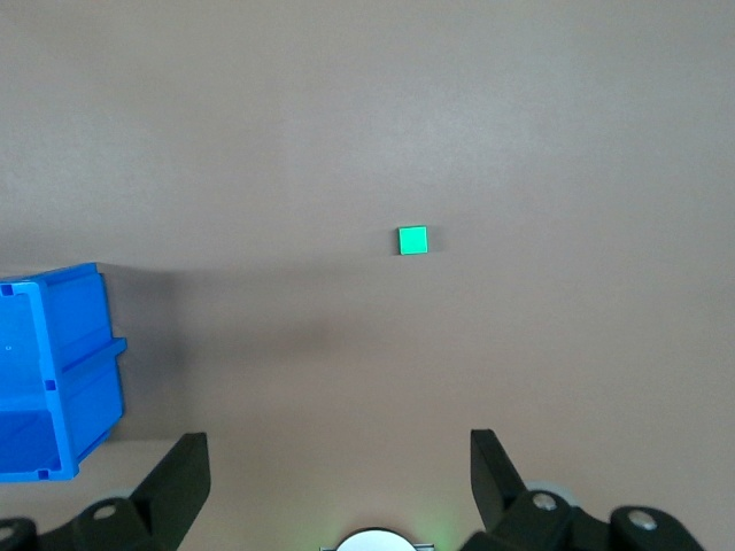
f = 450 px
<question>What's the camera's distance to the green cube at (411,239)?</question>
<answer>59.5 cm or so.</answer>
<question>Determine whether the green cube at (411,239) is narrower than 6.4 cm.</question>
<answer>Yes</answer>
